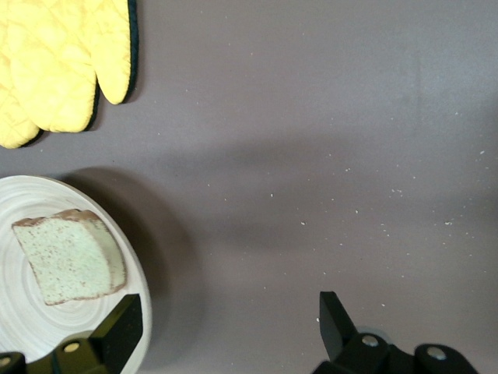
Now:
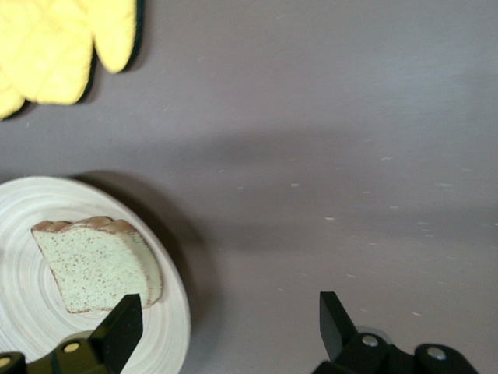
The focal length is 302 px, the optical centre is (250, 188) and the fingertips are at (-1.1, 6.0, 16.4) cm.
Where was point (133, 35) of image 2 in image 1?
[129, 73]
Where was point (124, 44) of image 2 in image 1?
[123, 81]
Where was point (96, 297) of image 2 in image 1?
[69, 287]
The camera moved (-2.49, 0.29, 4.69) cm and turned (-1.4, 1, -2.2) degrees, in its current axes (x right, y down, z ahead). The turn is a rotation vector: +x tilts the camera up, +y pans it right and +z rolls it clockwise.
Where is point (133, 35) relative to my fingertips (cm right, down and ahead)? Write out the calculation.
In image 1: (129, 73)
Lens distortion: small
Corrected for the turn = (129, 73) rotated by (1.4, -1, 2.2) degrees = (126, 59)
Disparity in y = 59 - 35 = 24 px
Pixels from centre = 59 - 188 = -129 px
Depth = (focal length * move down - pixels from centre * move ahead) / disparity = (302 * 0.29 - (-129) * 4.69) / 24 = (87.58 - (-605.01)) / 24 = 692.59 / 24 = 28.9 cm
Right of the camera ~ -11.4 cm
Down from the camera ~ -14.8 cm
Offset = (right, down, depth) - fingertips = (-11.4, -14.8, 28.9) - (-1.1, 6.0, 16.4) = (-10.3, -20.8, 12.5) cm
Between the fingers? no
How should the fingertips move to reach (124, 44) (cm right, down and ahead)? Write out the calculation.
In image 1: (123, 81)
Lens distortion: small
Corrected for the turn = (123, 81) rotated by (1.4, -1, 2.2) degrees = (120, 67)
Disparity in y = 67 - 44 = 23 px
Pixels from centre = 67 - 188 = -121 px
Depth = (focal length * move down - pixels from centre * move ahead) / disparity = (302 * 0.29 - (-121) * 4.69) / 23 = (87.58 - (-567.49)) / 23 = 655.07 / 23 = 28.5 cm
Right of the camera ~ -12.0 cm
Down from the camera ~ -13.7 cm
Offset = (right, down, depth) - fingertips = (-12.0, -13.7, 28.5) - (-1.1, 6.0, 16.4) = (-10.9, -19.7, 12.1) cm
Between the fingers? no
